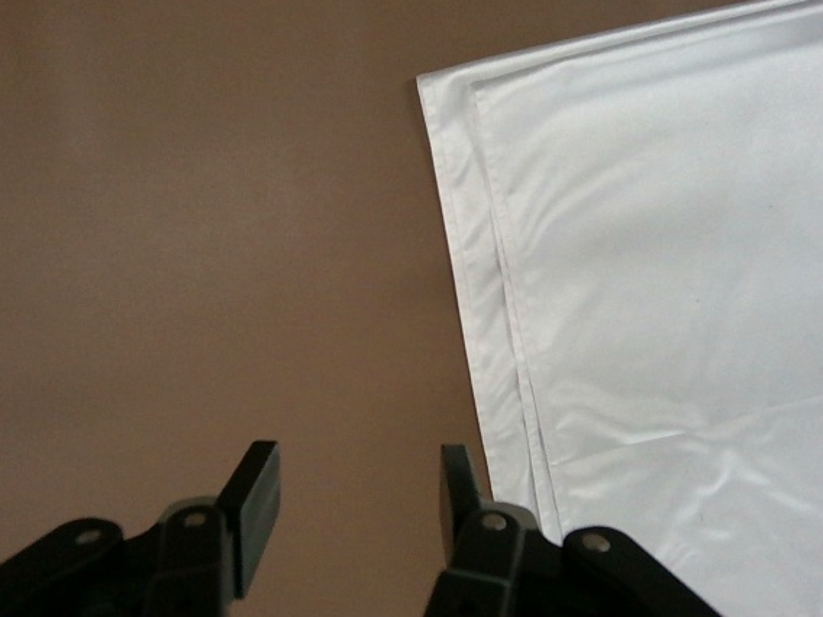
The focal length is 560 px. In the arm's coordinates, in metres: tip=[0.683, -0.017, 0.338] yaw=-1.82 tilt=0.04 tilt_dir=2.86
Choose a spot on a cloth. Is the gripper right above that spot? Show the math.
Cloth: at (680, 284)
Spot straight below the gripper: (383, 299)
Offset right in the image ≈ 0.266 m
Offset up in the image ≈ 0.010 m
Image right, in the arm's axes = (cos(yaw), sin(yaw)) = (cos(-1.82), sin(-1.82)) = (-0.247, -0.969)
Image up, in the arm's axes = (-sin(yaw), cos(yaw)) = (0.969, -0.247)
Move = offset right × image right + offset up × image up = 0.266 × (-0.247, -0.969) + 0.010 × (0.969, -0.247) = (-0.056, -0.260) m
Goal = tip + move = (0.683, -0.017) + (-0.056, -0.260) = (0.627, -0.277) m
Distance to move = √((-0.056)² + (-0.260)²) = 0.266 m
Lined up (within 0.02 m)? 0.266 ≥ 0.02, so no
